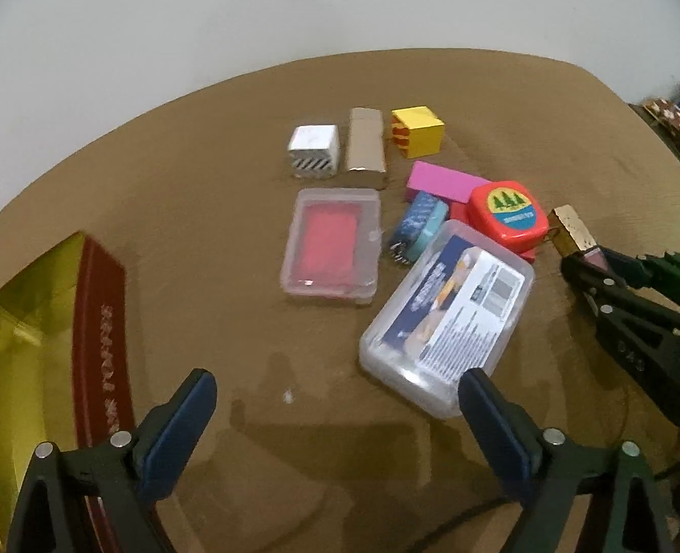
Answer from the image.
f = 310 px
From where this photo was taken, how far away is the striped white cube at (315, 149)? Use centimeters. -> Around 21.5 centimeters
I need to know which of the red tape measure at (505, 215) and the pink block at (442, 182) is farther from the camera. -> The pink block
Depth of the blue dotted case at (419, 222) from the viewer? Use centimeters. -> Around 17.4 centimeters
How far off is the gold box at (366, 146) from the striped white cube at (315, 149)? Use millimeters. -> Around 40 millimeters
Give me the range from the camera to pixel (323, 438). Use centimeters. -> Around 15.1 centimeters
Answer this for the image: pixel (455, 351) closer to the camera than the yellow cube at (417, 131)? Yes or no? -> Yes
